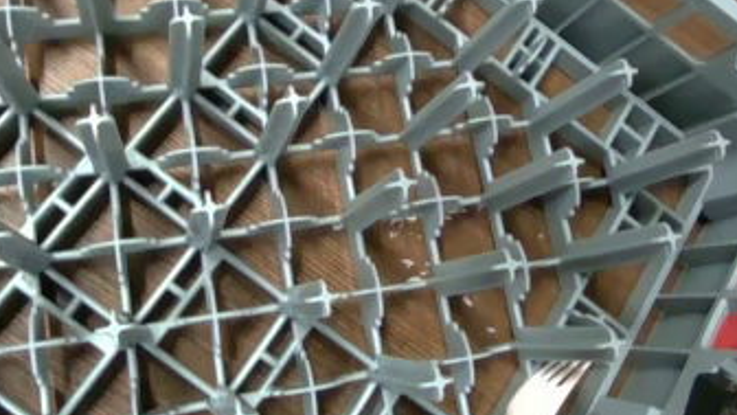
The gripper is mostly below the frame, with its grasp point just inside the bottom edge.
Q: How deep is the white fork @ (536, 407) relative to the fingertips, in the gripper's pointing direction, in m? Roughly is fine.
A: About 0.17 metres, forward only.
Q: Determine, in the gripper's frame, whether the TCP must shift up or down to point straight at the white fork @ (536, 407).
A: Shift down.
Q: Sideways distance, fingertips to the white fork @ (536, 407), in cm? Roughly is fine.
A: Just about 9 centimetres to the right.
